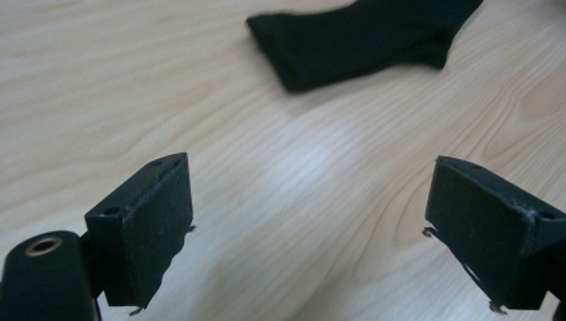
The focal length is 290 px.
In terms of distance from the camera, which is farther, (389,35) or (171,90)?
(389,35)

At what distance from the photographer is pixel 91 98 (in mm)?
168

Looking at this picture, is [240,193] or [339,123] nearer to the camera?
[240,193]

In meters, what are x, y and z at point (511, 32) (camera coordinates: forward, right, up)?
(0.269, 0.214, 0.120)

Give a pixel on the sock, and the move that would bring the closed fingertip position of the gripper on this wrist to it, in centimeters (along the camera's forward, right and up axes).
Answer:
[361,35], offset (11.0, 5.1, 10.4)

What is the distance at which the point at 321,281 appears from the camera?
0.399 ft

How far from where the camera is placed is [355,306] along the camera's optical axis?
11.7 cm

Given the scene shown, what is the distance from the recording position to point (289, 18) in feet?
0.660

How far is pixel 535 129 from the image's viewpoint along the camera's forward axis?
19.3 centimetres

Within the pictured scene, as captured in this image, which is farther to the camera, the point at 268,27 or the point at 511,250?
the point at 268,27

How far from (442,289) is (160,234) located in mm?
118

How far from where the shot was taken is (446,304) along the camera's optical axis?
0.121m

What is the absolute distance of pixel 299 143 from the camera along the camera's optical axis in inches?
6.46

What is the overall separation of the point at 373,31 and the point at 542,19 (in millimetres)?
205

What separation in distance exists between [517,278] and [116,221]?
8.9 centimetres

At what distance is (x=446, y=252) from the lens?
13.5cm

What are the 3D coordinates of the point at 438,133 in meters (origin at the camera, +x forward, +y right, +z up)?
(0.181, 0.097, 0.017)

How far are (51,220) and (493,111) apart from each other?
264 millimetres
